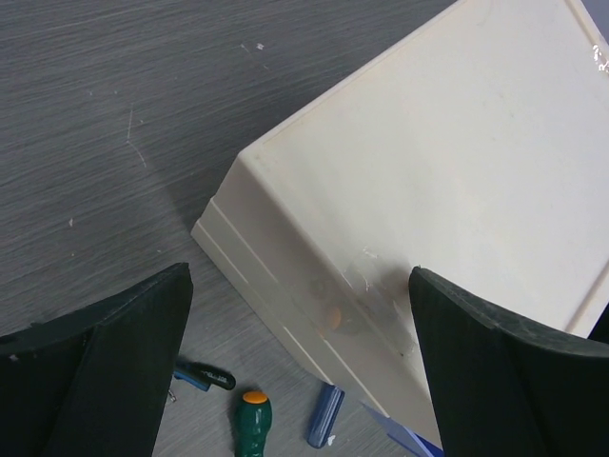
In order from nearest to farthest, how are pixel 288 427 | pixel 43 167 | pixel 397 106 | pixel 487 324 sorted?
pixel 487 324 < pixel 397 106 < pixel 43 167 < pixel 288 427

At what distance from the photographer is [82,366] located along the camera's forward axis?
0.08m

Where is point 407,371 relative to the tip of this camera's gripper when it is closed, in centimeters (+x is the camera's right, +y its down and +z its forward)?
(4.4, 4.1, 0.2)

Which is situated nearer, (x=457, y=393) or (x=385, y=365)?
(x=457, y=393)

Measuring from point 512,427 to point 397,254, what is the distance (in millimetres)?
79

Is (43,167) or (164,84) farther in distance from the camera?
(164,84)

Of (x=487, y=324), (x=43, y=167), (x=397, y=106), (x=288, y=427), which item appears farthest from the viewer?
(x=288, y=427)

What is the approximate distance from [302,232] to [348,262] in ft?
0.07

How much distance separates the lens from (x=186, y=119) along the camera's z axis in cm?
36.5

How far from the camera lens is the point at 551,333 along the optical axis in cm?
8.2

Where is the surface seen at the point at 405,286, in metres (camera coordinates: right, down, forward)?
(0.040, 0.022, 0.149)

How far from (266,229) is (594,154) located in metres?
0.19

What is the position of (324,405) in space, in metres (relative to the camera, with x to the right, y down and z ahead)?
(0.019, 0.173, 0.367)

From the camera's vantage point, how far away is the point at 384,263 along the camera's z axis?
14.6 cm

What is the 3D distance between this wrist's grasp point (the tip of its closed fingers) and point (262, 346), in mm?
237

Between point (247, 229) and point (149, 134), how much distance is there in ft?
0.75

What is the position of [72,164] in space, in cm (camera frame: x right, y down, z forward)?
(-20.4, -5.8, 32.4)

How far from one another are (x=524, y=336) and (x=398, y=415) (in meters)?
0.14

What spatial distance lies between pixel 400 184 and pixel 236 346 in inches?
10.24

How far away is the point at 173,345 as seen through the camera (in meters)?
0.13

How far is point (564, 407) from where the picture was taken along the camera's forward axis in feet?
0.20

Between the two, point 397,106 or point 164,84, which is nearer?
point 397,106

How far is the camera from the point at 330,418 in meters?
0.37

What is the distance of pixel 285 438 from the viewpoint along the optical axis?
1.177 ft

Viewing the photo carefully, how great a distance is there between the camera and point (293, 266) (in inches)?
6.55

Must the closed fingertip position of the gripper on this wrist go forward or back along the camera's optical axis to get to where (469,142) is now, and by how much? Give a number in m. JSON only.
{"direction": "forward", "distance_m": 0.022}

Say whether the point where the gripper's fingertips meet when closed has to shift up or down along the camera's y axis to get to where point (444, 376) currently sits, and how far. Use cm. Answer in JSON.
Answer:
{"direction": "down", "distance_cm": 2.7}
